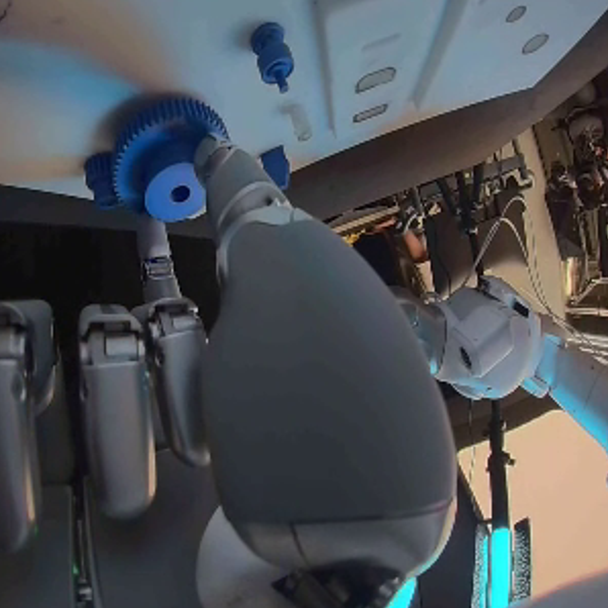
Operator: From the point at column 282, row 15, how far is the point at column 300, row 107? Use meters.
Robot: 0.071 m
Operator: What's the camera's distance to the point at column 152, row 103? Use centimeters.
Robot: 9.6 cm
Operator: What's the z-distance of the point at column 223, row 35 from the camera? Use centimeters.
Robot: 8.1 cm
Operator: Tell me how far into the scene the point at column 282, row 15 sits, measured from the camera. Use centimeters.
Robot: 8.3 cm
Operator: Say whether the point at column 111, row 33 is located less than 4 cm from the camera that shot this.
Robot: No
